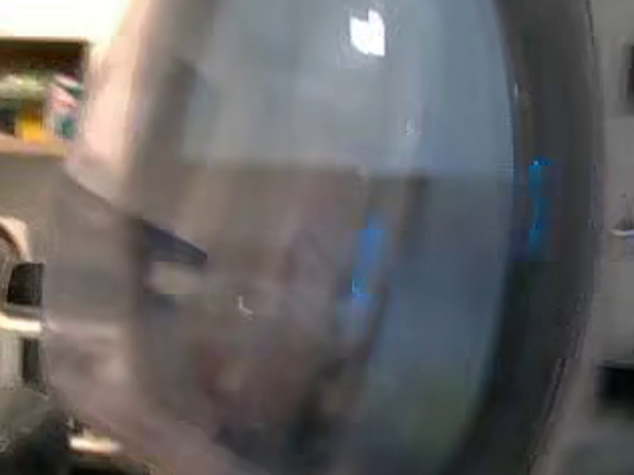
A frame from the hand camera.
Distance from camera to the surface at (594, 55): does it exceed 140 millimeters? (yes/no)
Yes
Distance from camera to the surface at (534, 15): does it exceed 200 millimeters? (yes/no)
Yes
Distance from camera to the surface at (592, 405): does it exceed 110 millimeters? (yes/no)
Yes
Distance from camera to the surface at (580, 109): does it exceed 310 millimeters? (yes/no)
No
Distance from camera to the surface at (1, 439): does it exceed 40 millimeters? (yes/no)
Yes
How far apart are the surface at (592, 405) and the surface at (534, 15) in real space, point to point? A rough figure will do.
Best guess: 11 centimeters.
